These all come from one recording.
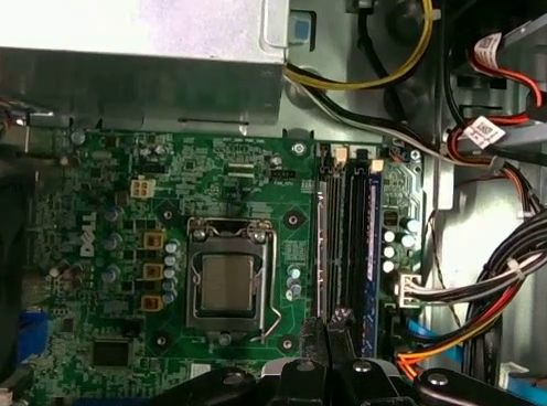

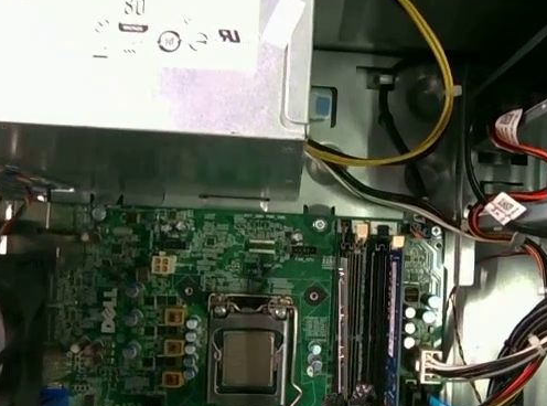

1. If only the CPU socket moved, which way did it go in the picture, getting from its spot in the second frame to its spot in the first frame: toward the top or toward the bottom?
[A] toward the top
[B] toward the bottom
A
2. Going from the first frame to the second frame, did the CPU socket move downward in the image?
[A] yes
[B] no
A
